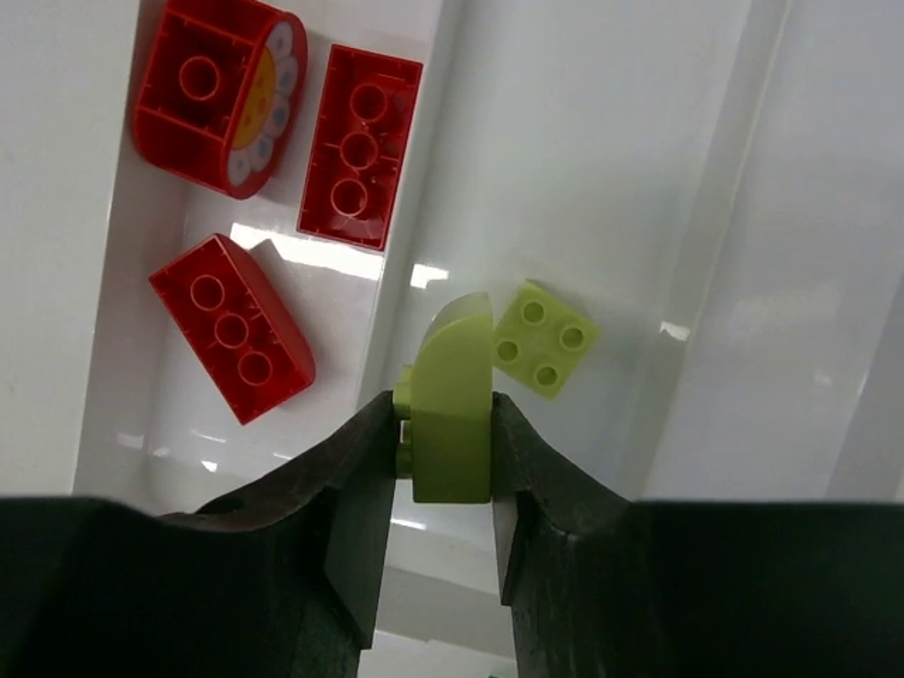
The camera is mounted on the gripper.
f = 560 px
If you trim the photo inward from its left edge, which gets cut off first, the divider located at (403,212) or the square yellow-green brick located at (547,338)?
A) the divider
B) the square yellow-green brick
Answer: A
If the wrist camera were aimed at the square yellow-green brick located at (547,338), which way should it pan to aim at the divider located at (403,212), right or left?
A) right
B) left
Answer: B
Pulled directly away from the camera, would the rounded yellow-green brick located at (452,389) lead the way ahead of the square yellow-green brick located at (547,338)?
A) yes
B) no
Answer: B
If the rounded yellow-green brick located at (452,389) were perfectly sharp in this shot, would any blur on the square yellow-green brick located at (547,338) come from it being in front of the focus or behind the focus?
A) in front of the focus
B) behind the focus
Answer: B
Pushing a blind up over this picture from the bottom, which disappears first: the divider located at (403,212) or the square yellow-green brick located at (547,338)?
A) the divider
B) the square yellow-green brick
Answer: B
